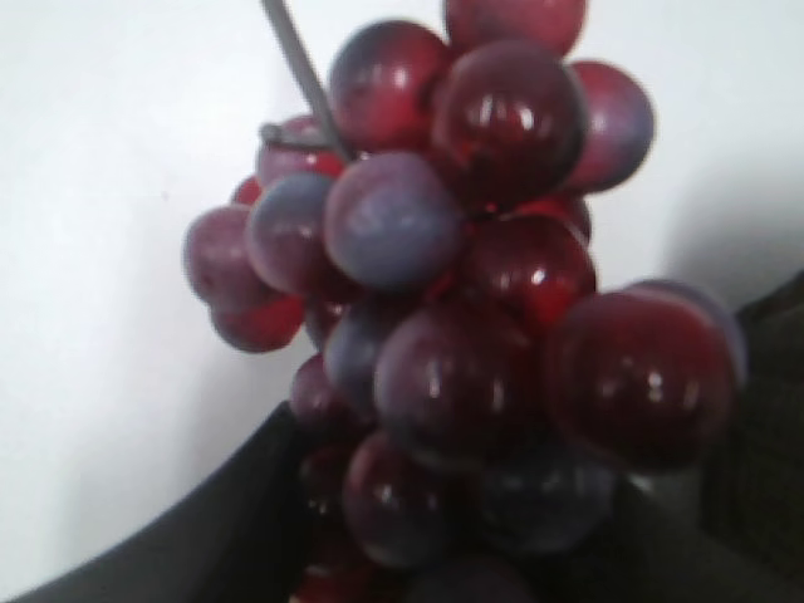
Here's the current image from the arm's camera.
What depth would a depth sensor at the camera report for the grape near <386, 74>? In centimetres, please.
8.4 centimeters
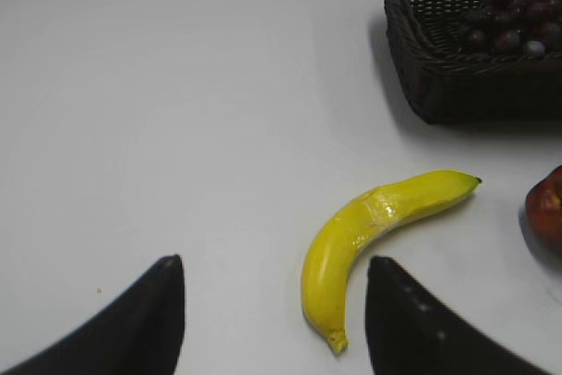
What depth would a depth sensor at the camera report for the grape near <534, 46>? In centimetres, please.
37.3 centimeters
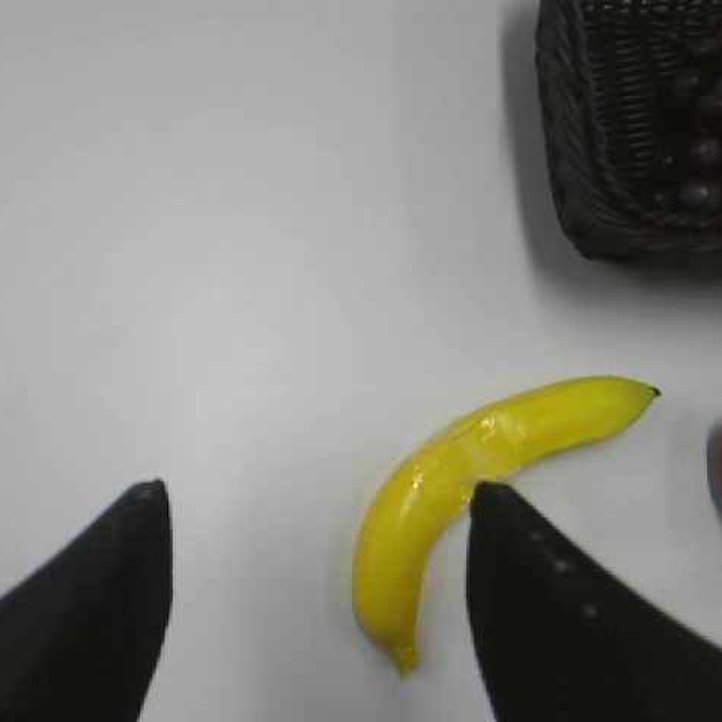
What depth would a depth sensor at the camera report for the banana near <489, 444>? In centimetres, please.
36.5 centimeters
